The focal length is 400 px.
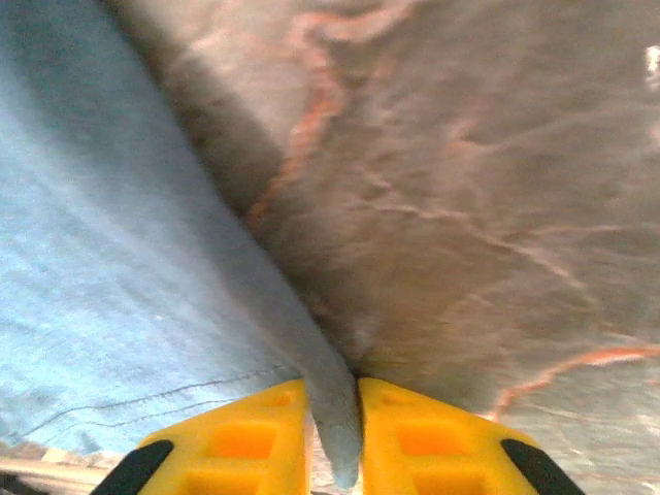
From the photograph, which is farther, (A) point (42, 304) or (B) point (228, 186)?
(A) point (42, 304)

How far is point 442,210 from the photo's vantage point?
0.186ft

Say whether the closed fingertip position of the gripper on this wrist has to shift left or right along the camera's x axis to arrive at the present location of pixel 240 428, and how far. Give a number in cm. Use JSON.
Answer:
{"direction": "left", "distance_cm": 1.7}

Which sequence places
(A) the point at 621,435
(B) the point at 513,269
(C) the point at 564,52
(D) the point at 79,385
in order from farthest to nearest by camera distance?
1. (D) the point at 79,385
2. (A) the point at 621,435
3. (B) the point at 513,269
4. (C) the point at 564,52

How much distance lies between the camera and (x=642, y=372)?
0.225 ft

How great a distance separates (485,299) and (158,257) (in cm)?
5.7

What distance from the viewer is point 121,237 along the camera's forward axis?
0.231 ft

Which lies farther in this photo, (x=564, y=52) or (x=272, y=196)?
(x=272, y=196)

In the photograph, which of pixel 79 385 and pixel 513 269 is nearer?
pixel 513 269

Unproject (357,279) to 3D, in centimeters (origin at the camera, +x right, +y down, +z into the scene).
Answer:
(0.4, 0.6, 7.0)

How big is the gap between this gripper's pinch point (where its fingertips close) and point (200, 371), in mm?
34

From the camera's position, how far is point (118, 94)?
0.174 feet

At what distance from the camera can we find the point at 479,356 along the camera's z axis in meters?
0.076

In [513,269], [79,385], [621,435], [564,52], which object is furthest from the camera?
[79,385]

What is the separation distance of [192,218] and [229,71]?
0.024 m

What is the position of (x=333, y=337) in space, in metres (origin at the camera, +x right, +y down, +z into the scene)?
(0.000, 0.019, 0.083)

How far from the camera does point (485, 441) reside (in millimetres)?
63

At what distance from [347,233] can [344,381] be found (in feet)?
0.114

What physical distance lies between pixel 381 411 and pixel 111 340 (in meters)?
0.070

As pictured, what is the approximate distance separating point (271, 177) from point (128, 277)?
0.135 feet

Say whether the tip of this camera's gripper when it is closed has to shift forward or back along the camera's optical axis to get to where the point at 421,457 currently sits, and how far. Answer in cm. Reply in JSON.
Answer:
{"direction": "back", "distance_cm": 3.4}

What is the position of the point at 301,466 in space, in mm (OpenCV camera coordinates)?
(-5, 37, 66)

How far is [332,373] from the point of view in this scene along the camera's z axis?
8.0cm

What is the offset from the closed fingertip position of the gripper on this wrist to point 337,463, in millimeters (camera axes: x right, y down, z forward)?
(0, 16, 0)

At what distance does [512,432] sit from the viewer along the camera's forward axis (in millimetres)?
66

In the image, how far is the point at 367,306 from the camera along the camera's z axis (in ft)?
0.243

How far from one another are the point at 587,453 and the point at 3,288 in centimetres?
14.0
